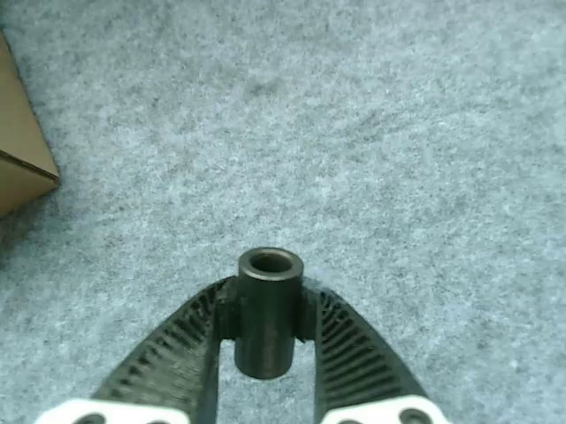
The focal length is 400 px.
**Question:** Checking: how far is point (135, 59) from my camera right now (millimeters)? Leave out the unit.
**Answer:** 203

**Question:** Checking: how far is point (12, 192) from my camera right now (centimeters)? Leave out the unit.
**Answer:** 18.2

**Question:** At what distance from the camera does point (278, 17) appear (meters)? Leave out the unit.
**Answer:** 0.195

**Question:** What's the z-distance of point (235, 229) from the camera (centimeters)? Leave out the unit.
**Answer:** 17.6

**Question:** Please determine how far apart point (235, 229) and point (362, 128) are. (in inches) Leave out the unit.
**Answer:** 2.8

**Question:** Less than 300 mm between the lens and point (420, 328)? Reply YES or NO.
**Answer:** YES

